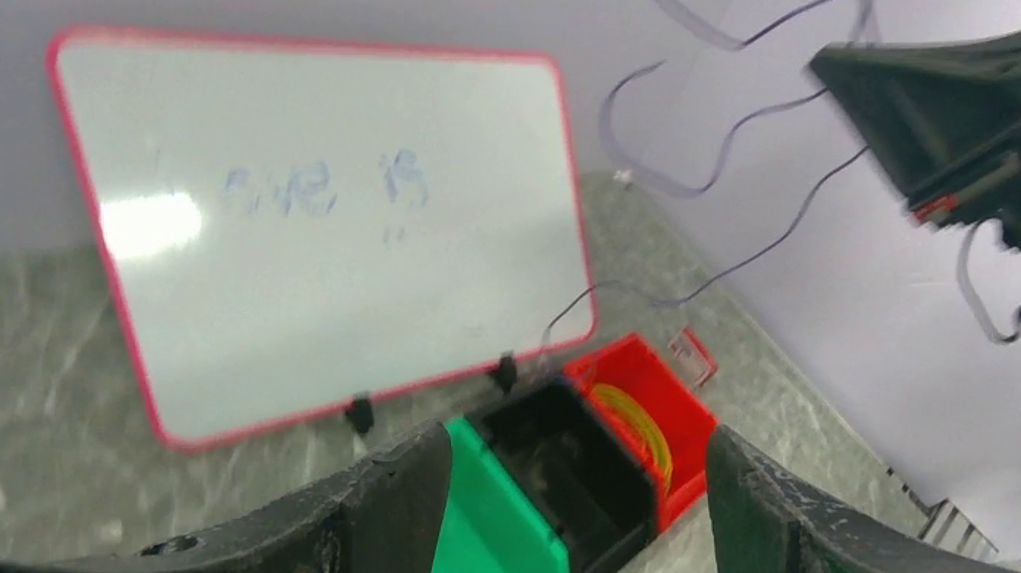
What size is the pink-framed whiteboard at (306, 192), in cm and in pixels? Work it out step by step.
Real size: about 42.4 cm
Edges: (100, 249), (568, 121)
Size in pixels = sqrt((568 - 100)^2 + (249 - 121)^2) = 485 px
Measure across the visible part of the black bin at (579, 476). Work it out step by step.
Real size: about 17.7 cm
Edges: (526, 390), (625, 563)
Size in pixels = sqrt((625 - 526)^2 + (563 - 390)^2) = 199 px
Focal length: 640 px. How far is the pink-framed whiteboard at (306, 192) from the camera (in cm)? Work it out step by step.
Depth = focal length * real size / size in pixels = 640 * 42.4 / 485 = 56.0 cm
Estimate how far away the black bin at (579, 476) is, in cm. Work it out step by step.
Depth = focal length * real size / size in pixels = 640 * 17.7 / 199 = 56.9 cm
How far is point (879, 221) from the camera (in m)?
0.84
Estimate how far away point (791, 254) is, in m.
0.94
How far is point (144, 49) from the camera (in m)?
0.44
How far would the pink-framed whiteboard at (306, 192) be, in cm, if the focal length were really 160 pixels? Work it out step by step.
Depth = focal length * real size / size in pixels = 160 * 42.4 / 485 = 14.0 cm
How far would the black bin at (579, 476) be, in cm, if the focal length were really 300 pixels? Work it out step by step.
Depth = focal length * real size / size in pixels = 300 * 17.7 / 199 = 26.7 cm
